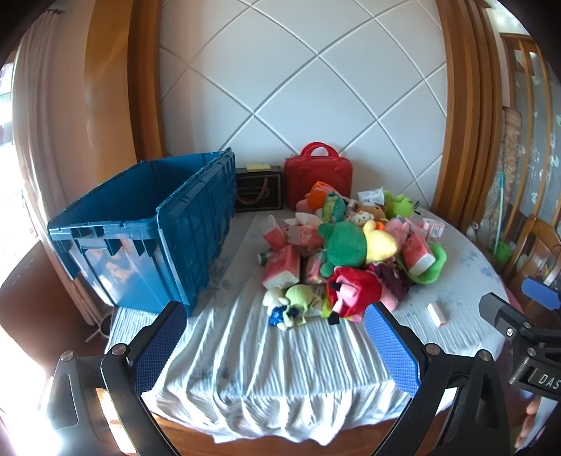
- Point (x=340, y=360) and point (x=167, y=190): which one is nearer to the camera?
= point (x=340, y=360)
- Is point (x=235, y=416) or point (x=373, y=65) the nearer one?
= point (x=235, y=416)
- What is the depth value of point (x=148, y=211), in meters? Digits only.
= 0.775
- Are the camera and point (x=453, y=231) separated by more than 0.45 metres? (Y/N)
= Y
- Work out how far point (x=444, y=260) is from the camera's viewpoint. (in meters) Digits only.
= 0.510
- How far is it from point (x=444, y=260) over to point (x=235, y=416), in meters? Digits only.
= 0.710
